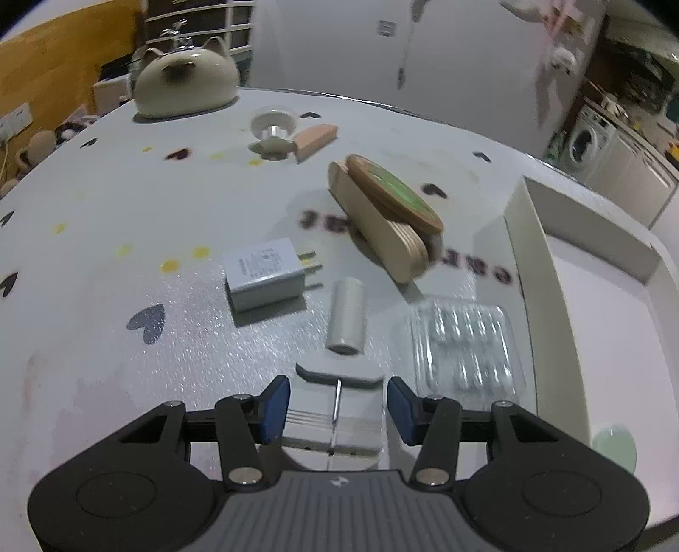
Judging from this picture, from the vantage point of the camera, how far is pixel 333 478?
6.0cm

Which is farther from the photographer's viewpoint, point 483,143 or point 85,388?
point 483,143

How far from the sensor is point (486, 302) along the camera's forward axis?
0.745 feet

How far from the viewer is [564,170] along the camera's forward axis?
2.20 meters

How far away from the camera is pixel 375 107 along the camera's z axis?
0.46 m

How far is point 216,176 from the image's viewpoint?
28.1 centimetres

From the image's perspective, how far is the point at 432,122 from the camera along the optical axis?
451 mm

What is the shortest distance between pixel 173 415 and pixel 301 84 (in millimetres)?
1225

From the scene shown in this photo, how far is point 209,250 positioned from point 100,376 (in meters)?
0.12

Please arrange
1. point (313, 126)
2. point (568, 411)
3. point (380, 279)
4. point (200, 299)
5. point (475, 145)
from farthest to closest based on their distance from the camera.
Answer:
point (475, 145) > point (313, 126) > point (380, 279) > point (200, 299) > point (568, 411)

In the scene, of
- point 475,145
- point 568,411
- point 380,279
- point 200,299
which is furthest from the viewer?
point 475,145

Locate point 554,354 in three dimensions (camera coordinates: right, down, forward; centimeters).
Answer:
(14.3, 2.9, 17.4)

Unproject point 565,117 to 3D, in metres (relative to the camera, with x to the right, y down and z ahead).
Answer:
(0.814, -0.692, 0.759)

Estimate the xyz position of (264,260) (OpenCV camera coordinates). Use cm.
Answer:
(-4.6, -3.1, 19.1)

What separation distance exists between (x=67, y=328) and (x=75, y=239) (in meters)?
0.10

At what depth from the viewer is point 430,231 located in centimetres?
22.6

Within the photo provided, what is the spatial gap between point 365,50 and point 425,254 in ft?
3.38

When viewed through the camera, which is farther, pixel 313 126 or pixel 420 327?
pixel 313 126

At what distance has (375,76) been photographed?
87.3cm

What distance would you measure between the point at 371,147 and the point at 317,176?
0.11m

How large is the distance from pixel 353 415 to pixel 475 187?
30.9cm

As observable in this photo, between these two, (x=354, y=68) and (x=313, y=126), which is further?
(x=354, y=68)

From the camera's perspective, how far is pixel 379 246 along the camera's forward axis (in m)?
0.23
